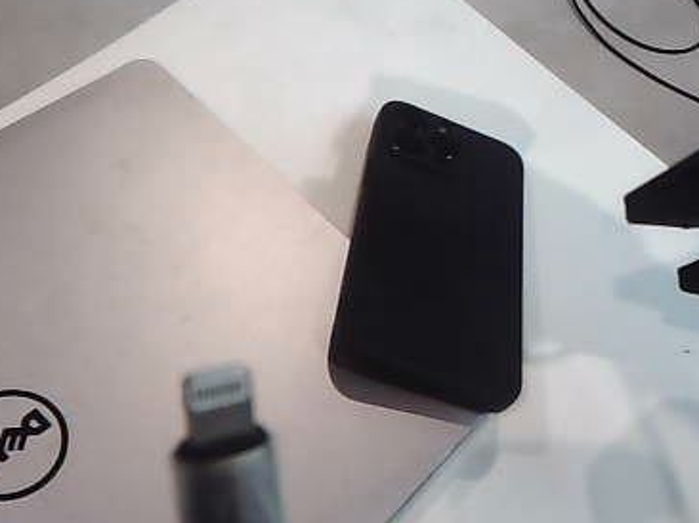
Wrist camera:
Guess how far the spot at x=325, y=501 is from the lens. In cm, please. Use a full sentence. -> The estimated depth of the spot at x=325, y=501 from the camera is 32 centimetres.
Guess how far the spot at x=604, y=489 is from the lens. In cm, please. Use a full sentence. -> The estimated depth of the spot at x=604, y=489 from the camera is 37 centimetres.
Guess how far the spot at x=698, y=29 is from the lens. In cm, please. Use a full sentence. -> The estimated depth of the spot at x=698, y=29 from the camera is 168 centimetres.
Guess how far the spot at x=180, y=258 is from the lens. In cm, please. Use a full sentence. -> The estimated depth of the spot at x=180, y=258 from the camera is 36 centimetres.
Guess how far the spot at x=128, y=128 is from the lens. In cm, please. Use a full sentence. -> The estimated depth of the spot at x=128, y=128 from the camera is 38 centimetres.
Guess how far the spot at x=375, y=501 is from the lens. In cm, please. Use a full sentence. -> The estimated depth of the spot at x=375, y=501 from the camera is 32 centimetres.
